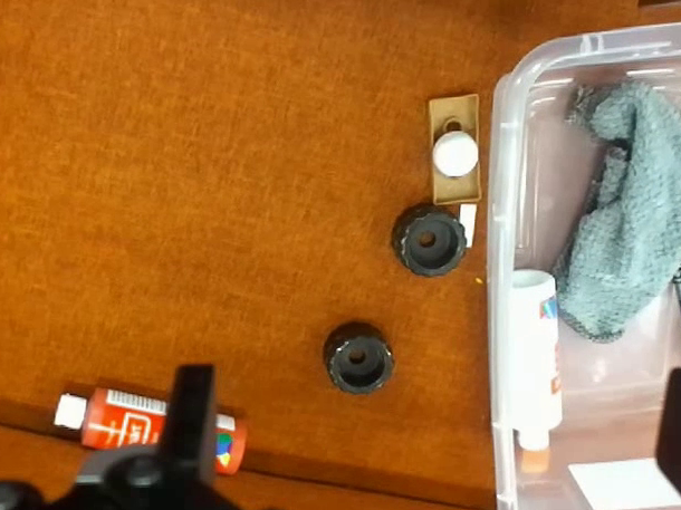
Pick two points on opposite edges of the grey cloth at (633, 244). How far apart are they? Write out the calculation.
True size ≈ 20.4 cm
Edge pixels: (624, 328), (652, 90)
Apparent size = √((652 − 624)² + (328 − 90)²) = 240 px
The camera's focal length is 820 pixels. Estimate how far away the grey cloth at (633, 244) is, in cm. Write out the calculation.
Depth = focal length × true size ÷ apparent size = 820 × 20.4 ÷ 240 = 69.7 cm
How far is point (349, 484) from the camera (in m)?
0.800
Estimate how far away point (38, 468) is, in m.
0.698
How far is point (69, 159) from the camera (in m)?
0.680
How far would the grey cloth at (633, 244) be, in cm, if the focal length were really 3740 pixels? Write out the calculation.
Depth = focal length × true size ÷ apparent size = 3740 × 20.4 ÷ 240 = 317.9 cm
